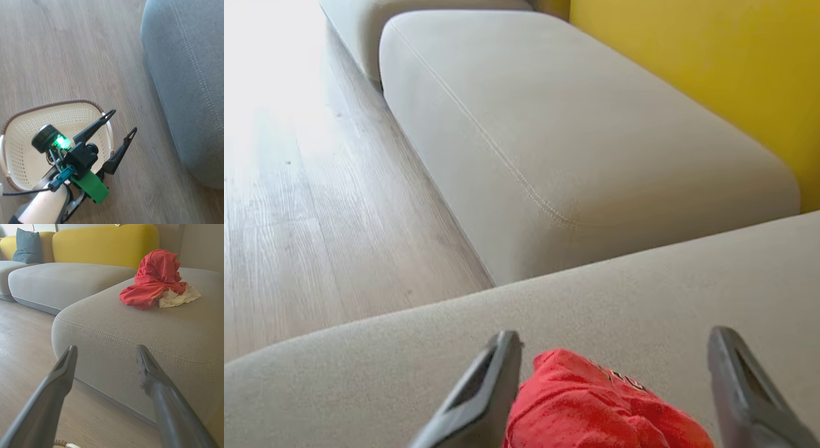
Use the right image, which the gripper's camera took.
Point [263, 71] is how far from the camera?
About 188.6cm.
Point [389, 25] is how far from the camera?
About 134.9cm.
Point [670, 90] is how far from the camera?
About 102.3cm.
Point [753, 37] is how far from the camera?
About 86.5cm.
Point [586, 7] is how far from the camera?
About 133.9cm.
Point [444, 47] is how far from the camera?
About 118.2cm.
